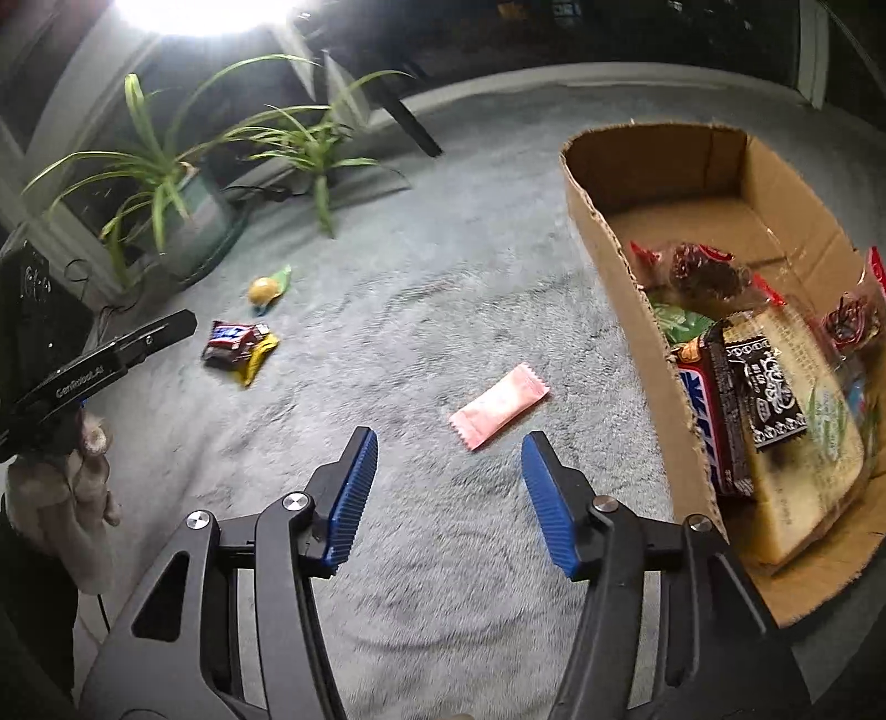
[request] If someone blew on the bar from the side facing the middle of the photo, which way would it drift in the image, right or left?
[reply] Left.
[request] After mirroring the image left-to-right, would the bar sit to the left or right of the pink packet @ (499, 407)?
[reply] Right.
